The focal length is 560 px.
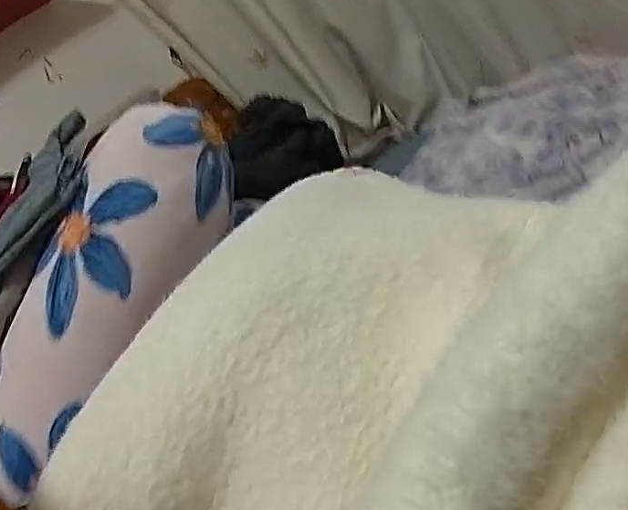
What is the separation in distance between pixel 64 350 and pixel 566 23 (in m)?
1.09

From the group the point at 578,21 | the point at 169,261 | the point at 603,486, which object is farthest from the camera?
the point at 578,21

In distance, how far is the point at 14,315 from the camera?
72.5 centimetres

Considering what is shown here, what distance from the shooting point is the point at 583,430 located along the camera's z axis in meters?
0.08

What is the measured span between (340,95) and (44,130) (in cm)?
77.0

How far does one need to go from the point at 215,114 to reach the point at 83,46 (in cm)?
48.8

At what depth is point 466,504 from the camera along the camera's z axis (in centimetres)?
8.1

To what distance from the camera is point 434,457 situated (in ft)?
0.29

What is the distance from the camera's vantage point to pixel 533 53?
113.6cm

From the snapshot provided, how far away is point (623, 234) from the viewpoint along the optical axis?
0.10m

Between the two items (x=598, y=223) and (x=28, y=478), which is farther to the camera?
(x=28, y=478)

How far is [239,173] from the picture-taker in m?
1.07

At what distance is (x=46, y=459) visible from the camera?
2.000 ft

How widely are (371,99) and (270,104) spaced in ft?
0.87

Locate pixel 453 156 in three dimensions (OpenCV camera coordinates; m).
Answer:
(0.239, -0.183, 0.982)

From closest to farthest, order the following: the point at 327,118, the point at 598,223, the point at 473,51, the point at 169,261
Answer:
the point at 598,223, the point at 169,261, the point at 473,51, the point at 327,118

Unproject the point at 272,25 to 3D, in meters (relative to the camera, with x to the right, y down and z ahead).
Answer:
(-0.127, -0.560, 1.279)

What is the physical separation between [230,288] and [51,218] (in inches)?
25.85

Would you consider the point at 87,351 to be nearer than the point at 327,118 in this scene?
Yes

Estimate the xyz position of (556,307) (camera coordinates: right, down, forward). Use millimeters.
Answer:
(44, 8, 95)

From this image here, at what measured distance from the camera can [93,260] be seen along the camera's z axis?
71.5cm

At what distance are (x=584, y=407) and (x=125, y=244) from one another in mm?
719
